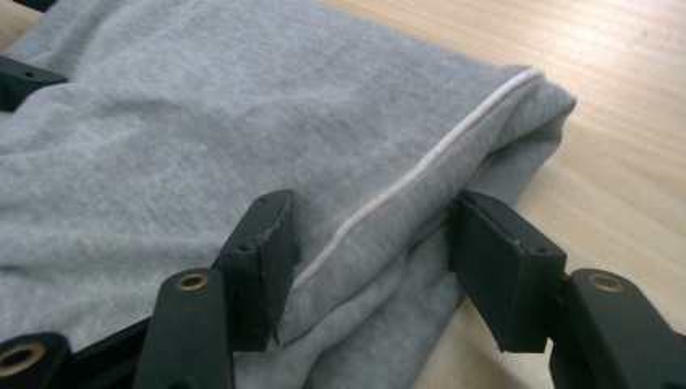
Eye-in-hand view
From the camera's viewpoint, the farther of the white piping at pixel x=421, y=170 and the grey cloth at pixel x=201, y=122 is the grey cloth.
The point at x=138, y=190 and the point at x=552, y=33 differ in depth, and the closer of them is the point at x=138, y=190.
As for the point at x=502, y=49 and the point at x=643, y=258, the farther away is the point at x=502, y=49.
A straight line from the white piping at pixel x=421, y=170 to the grey cloth at pixel x=201, y=122 would be eight centimetres long.
The point at x=167, y=234 lies at roughly ten centimetres from the camera.
From the lens, the point at x=461, y=337 is about nine centimetres away.
The z-distance from the camera to the point at x=670, y=198 is eleven centimetres.
A string stretched from the point at x=167, y=234 to the point at x=461, y=337 would measure nine centimetres.
